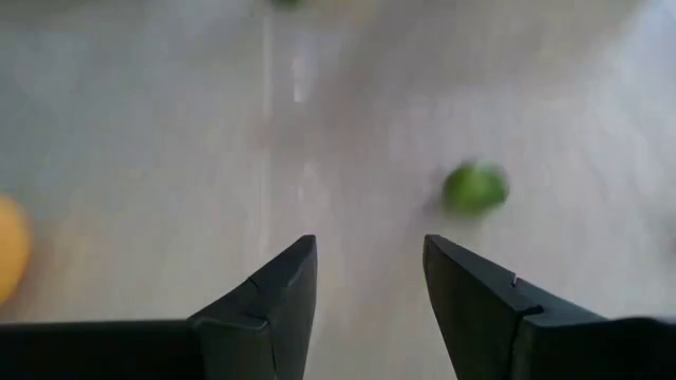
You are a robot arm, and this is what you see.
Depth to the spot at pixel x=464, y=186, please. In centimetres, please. 19.2 cm
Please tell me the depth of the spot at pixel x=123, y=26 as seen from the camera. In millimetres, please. 286 mm
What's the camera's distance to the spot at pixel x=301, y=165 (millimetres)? 226 mm
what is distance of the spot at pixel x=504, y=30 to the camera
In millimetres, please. 282 mm
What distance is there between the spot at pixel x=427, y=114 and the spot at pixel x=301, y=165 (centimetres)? 9.6 cm
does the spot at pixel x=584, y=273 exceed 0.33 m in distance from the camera No
